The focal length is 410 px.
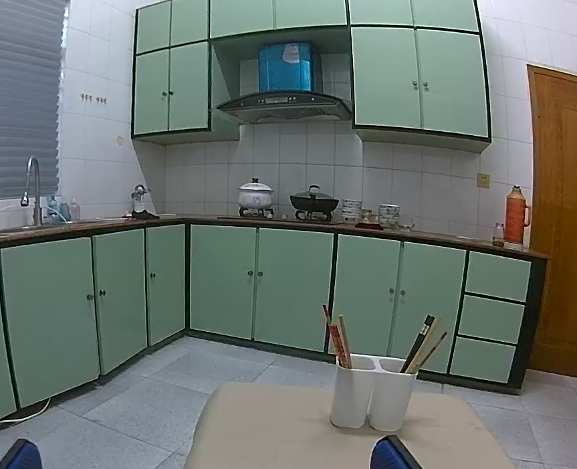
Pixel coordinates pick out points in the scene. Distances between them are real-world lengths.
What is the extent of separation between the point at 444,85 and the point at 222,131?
1480 mm

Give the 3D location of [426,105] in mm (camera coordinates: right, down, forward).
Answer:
(792, -745, 2150)

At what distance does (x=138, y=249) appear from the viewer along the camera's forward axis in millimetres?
2051

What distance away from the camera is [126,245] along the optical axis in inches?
77.19

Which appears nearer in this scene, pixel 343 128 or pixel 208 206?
pixel 343 128

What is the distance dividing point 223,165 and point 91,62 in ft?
4.048

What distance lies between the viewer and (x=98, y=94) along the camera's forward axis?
2.443 meters

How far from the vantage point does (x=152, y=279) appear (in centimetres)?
221.3

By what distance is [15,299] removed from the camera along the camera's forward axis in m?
1.322

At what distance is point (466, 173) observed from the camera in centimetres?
252.1

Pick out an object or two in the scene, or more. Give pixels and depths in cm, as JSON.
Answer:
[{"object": "holder", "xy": [380, 394], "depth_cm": 69.3}]

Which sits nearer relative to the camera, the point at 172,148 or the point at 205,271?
the point at 205,271

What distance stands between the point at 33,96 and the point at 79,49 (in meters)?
0.527

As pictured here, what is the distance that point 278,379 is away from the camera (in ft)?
6.772

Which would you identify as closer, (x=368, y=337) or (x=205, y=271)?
(x=368, y=337)

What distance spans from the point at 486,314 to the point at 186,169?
7.735 feet

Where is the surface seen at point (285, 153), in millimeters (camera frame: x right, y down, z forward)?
(-5, -576, 2891)

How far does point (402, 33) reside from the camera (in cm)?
215.0
